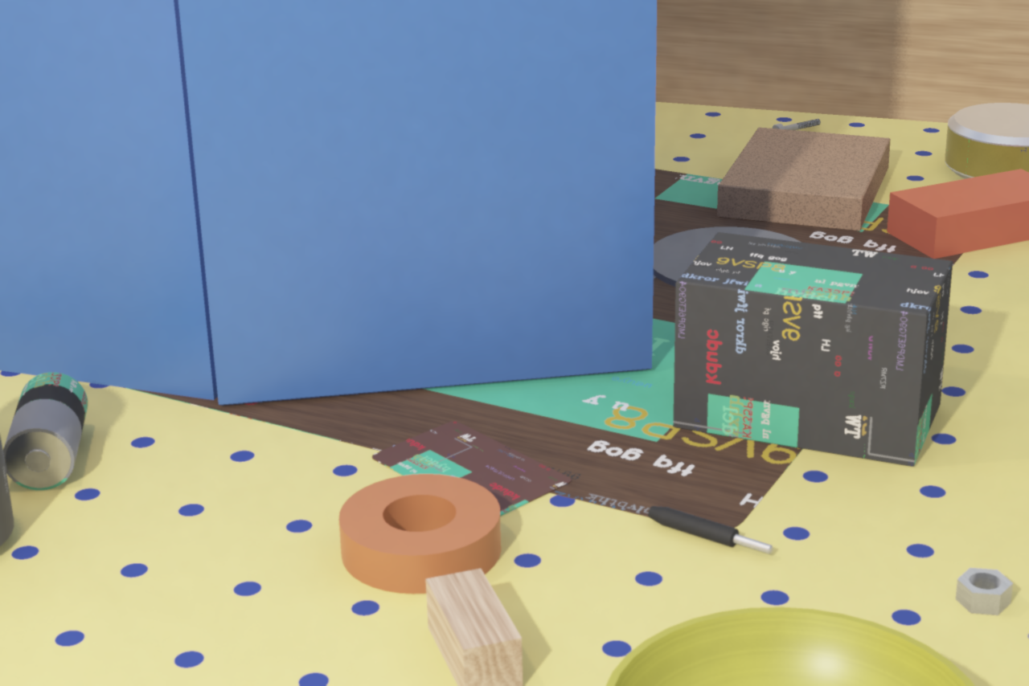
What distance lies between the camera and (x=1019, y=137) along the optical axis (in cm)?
117.1

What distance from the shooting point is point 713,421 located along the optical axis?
0.871m

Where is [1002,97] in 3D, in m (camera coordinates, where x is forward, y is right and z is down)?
(1.458, 0.398, -0.201)

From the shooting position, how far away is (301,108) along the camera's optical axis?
2.792 feet

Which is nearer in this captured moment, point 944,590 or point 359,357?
point 944,590

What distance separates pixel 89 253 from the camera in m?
0.907

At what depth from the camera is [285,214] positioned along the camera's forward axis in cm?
87.2

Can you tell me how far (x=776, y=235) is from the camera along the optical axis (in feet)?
3.619

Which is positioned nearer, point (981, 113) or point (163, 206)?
point (163, 206)

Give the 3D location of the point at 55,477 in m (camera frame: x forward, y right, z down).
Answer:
(0.835, -0.215, 0.063)

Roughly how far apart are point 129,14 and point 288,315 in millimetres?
165

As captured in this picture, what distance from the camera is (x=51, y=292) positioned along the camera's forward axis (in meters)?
0.925

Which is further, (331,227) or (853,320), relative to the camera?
(331,227)

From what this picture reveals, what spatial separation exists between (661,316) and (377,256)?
193mm

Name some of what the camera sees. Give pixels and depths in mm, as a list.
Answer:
- bolt (798, 124): 1297 mm
- battery (46, 431): 825 mm

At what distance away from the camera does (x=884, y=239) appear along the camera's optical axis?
1104mm

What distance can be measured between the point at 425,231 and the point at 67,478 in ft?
0.688

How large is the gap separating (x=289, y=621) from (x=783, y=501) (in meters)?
0.234
